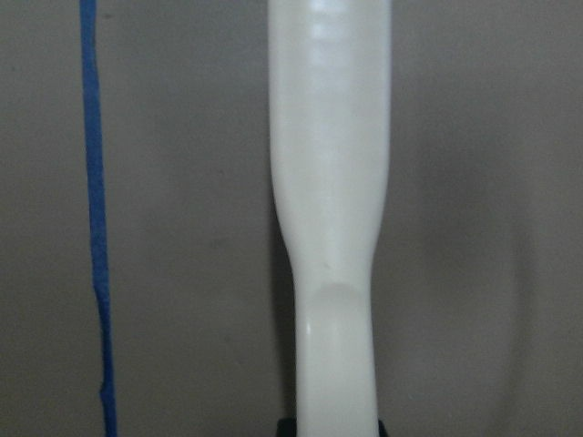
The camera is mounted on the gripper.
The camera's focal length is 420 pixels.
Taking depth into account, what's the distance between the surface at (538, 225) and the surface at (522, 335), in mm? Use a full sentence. A straight line from the surface at (538, 225) to the surface at (522, 335) would be 65 mm long.
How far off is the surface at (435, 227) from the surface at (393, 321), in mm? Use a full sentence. The estimated distance from the surface at (435, 227) to the surface at (393, 321) is 60 mm.
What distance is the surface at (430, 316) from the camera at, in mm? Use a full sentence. From the lens, the surface at (430, 316) is about 245 mm away.
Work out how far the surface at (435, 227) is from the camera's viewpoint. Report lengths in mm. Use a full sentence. Relative to the camera, the surface at (435, 227) sits at a depth of 243 mm.
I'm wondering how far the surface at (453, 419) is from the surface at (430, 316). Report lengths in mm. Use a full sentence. distance from the surface at (430, 316) to the surface at (453, 419) is roughly 63 mm
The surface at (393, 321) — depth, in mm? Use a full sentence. From the lens, the surface at (393, 321) is about 246 mm away.
